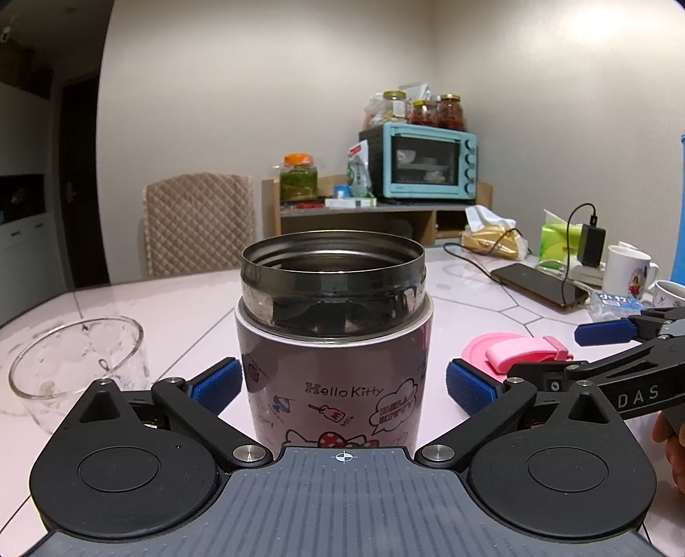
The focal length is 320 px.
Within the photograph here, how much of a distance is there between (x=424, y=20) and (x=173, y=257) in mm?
1666

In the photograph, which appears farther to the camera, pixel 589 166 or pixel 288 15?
pixel 288 15

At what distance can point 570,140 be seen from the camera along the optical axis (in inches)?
31.50

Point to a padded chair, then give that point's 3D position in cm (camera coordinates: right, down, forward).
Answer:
[198, 223], at (-53.2, -21.5, 107.4)

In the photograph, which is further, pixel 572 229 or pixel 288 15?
pixel 288 15

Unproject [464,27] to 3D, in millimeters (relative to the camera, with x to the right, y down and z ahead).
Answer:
(556, -1187, 1066)

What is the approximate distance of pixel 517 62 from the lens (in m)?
0.89

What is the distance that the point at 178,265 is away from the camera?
3.512ft

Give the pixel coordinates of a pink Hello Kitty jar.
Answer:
(334,342)

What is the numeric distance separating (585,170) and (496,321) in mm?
842

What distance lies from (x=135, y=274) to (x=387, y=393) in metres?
1.40

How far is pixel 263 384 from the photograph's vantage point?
0.12 metres

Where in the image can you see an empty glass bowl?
(77, 364)

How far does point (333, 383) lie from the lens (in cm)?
10.5

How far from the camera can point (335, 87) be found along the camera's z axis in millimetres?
1231

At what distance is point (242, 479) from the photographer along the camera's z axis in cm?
5.2

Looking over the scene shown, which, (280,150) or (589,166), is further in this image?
(280,150)

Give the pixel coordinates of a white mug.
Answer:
(627,274)

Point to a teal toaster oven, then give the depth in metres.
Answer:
[428,167], 1.212 metres

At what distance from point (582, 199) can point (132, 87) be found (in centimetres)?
174.7

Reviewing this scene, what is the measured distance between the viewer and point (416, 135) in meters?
1.11

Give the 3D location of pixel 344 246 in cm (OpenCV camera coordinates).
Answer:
(0.0, -1.6, 14.1)
